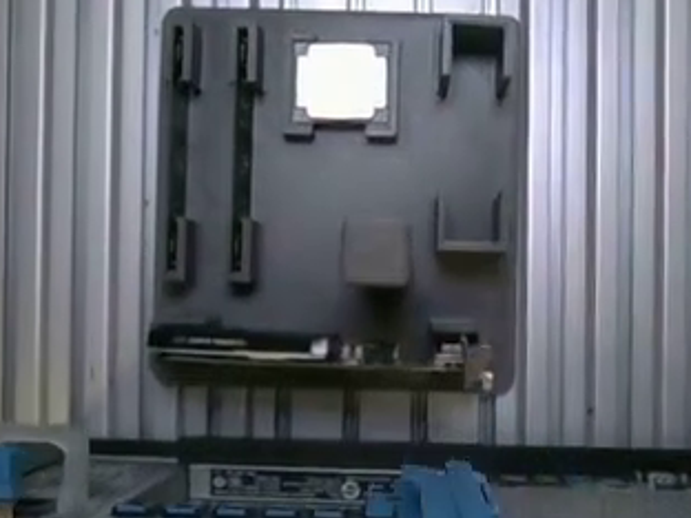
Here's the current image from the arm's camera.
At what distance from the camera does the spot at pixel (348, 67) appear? Around 49.4 cm.
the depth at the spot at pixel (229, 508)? Roughly 35.6 cm.
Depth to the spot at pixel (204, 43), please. It's 51.3 cm away.
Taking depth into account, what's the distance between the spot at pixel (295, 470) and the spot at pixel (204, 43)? My estimate is 24.8 cm.
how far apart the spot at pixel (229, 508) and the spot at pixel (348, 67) Straight line: 25.5 cm.
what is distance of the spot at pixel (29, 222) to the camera I'd estimate 51.9 cm.
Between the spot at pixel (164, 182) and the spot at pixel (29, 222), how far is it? I get 8.9 cm.
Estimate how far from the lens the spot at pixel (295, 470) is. Estimated at 48.2 cm.
